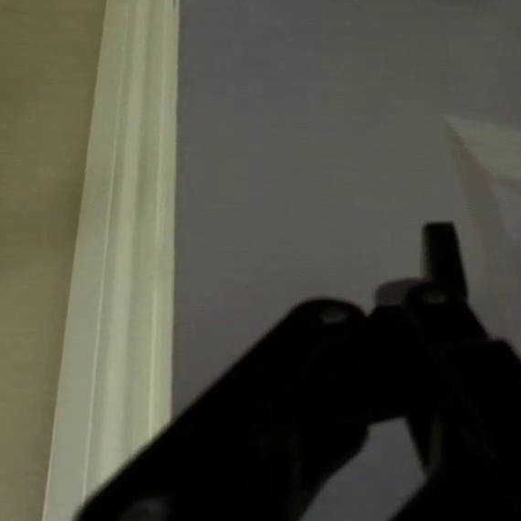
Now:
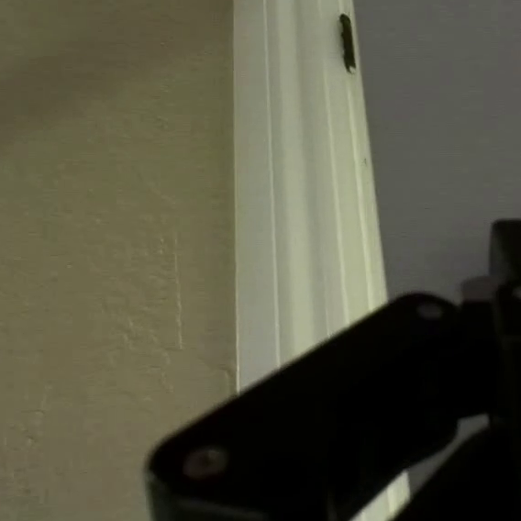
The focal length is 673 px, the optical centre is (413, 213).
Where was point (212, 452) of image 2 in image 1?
on the gripper
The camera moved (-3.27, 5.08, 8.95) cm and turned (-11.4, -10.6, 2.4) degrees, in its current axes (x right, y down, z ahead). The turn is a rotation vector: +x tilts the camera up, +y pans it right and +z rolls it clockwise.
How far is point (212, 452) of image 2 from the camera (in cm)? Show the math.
Match in image 1: it moves with the camera, so can't triangulate
Depth by eye: about 9.0 cm
